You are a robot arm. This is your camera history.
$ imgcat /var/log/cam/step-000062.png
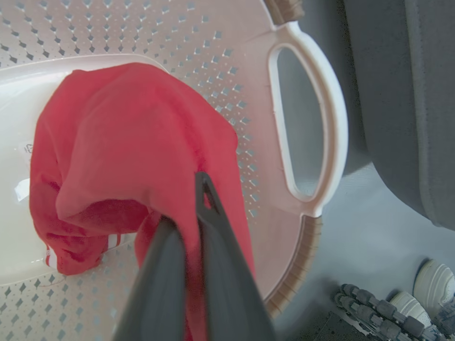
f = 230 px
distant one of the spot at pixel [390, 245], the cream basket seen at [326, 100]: the spot at pixel [390, 245]
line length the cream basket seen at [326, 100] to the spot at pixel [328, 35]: 29.7 centimeters
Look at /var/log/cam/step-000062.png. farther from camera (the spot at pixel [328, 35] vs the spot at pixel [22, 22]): the spot at pixel [328, 35]
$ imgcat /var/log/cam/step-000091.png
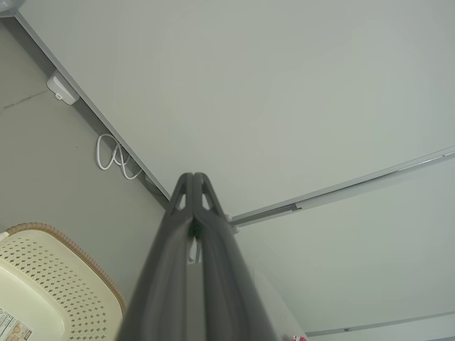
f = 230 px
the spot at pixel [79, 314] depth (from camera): 42.9 centimeters
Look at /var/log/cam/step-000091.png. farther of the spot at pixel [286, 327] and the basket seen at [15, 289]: the spot at pixel [286, 327]
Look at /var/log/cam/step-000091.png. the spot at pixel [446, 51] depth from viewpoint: 58.7 centimeters
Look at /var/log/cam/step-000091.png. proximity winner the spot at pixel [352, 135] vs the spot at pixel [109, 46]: the spot at pixel [109, 46]
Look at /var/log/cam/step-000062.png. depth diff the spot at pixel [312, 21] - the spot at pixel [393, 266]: -26.9 centimeters
